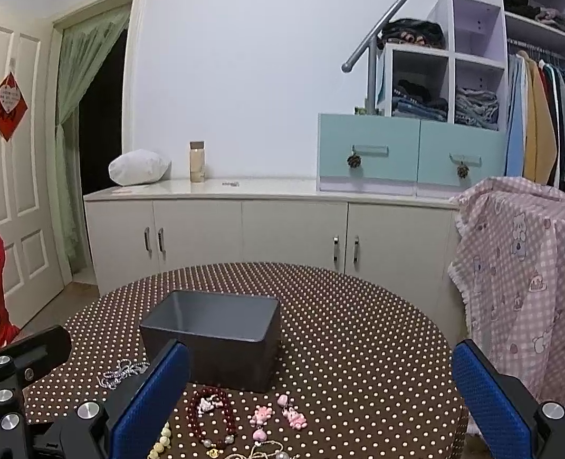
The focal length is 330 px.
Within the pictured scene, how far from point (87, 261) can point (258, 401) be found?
2.658 metres

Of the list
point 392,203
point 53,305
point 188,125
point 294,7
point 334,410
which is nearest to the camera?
point 334,410

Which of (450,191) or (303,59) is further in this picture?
(303,59)

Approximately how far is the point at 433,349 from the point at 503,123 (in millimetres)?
1116

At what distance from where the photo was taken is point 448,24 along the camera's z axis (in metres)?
0.953

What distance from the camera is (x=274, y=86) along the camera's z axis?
146.8 cm

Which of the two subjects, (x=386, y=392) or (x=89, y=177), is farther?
(x=89, y=177)

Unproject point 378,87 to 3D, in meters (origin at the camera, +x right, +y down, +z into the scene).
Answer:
(0.354, -0.552, 1.135)

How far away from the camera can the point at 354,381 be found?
1.050 feet

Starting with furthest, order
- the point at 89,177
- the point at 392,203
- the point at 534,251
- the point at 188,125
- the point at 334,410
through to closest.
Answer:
the point at 89,177 > the point at 188,125 > the point at 392,203 > the point at 534,251 > the point at 334,410

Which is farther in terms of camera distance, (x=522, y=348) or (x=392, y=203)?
(x=392, y=203)

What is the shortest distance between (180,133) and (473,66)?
1.423 meters

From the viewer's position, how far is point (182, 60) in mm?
1512

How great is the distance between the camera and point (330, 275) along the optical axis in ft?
1.970

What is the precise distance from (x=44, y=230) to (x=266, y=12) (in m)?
1.958

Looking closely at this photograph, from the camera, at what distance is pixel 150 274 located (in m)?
1.298

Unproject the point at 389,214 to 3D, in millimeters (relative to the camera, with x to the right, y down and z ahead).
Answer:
(364, -54, 1075)

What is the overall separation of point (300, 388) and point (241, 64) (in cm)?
153.4

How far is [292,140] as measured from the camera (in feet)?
4.985

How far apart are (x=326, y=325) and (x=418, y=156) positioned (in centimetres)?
89.0

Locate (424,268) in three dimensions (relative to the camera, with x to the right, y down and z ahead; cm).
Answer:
(51.4, 13.9, 109.7)

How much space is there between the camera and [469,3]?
940 millimetres

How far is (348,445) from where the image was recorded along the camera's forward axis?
0.236 metres
